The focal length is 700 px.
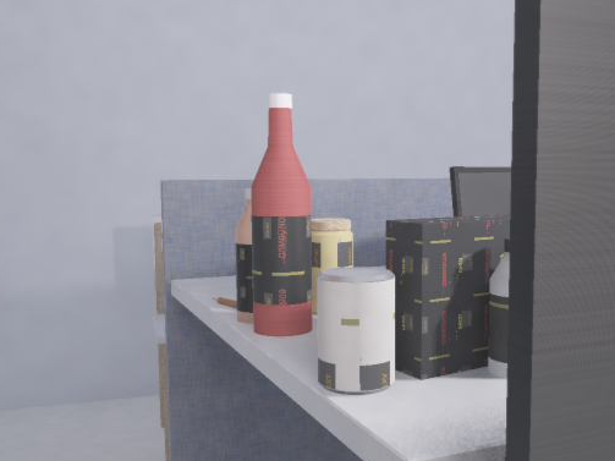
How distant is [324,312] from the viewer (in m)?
0.645

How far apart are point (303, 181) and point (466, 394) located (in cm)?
35.7

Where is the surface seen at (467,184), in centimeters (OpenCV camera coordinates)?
(22.9, -6.6, 98.8)

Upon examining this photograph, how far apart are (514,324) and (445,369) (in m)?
0.353

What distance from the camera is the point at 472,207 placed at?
0.993 metres

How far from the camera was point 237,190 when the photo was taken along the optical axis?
4.568 feet

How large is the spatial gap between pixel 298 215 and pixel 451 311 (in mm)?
256

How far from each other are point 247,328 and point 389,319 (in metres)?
0.326

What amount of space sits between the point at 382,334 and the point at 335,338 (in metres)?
0.043

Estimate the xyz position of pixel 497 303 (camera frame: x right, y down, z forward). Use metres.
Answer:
(0.188, 0.073, 0.683)

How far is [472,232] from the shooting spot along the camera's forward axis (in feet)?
2.291

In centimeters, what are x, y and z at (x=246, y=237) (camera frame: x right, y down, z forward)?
(-8.2, 1.0, 94.6)

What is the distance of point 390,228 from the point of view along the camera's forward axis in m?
0.711

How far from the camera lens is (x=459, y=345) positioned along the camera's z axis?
2.296 ft

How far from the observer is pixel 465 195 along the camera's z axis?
3.218ft

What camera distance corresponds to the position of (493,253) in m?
0.715

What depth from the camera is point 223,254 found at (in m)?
1.391
